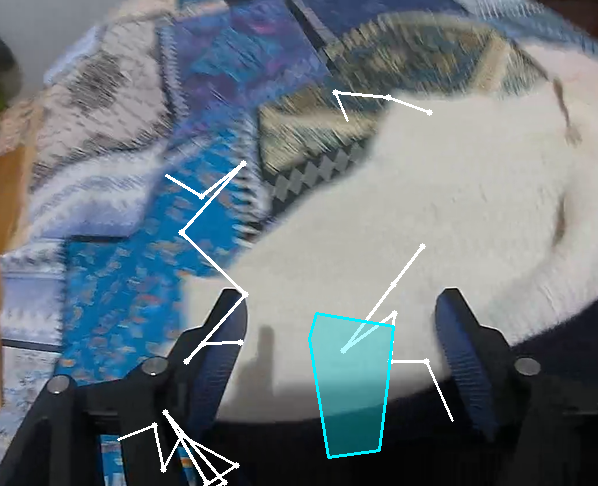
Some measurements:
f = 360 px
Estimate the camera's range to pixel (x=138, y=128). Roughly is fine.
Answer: 16 inches
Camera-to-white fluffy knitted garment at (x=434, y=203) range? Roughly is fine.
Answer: 7 inches
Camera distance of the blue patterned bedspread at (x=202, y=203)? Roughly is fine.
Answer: 9 inches
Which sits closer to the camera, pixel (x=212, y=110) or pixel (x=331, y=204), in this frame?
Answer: Pixel (x=331, y=204)
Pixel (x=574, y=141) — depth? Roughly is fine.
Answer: 6 inches
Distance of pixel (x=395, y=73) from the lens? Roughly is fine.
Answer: 10 inches
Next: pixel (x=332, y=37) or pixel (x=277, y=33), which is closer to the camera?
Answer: Pixel (x=332, y=37)
